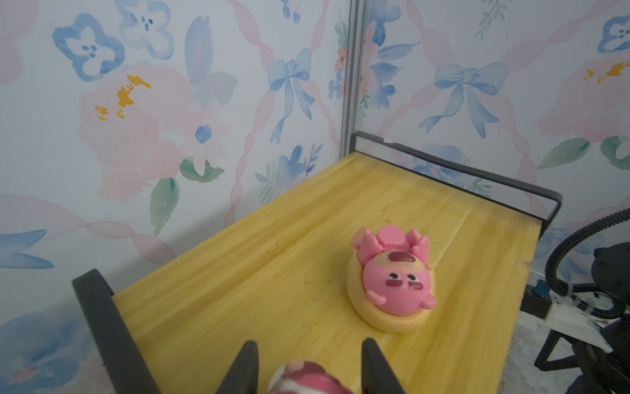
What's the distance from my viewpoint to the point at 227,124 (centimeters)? approx. 46.7 centimeters
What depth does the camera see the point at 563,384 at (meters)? approx. 0.448 meters
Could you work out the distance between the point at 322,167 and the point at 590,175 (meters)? approx. 0.605 meters
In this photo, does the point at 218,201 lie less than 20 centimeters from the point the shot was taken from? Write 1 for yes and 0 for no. 0
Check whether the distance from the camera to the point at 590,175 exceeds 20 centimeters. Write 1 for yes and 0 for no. 1
